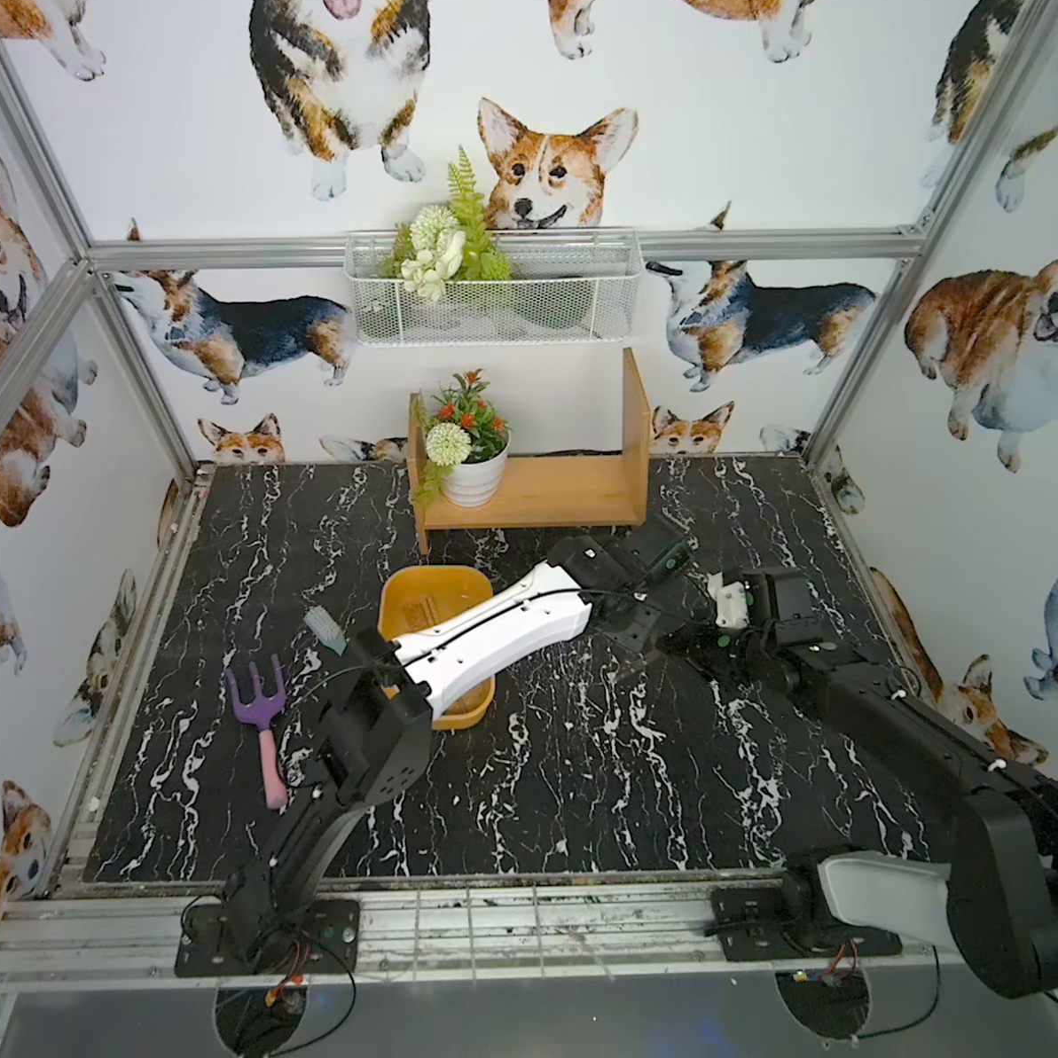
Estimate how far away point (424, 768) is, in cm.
56.3
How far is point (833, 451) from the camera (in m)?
1.24
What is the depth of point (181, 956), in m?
0.74
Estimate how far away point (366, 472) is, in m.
1.23
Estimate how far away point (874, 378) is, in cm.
110.9
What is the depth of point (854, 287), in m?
1.03
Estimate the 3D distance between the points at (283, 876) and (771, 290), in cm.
102.4
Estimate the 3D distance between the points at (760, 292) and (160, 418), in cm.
100.8
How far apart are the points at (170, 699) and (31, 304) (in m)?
0.55
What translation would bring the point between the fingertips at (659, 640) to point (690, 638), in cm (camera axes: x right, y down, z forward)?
0.7, -2.2, -10.8
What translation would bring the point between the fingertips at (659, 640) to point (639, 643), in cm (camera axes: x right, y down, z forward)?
-5.7, -2.0, -12.6
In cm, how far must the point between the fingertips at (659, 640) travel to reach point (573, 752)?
19.0
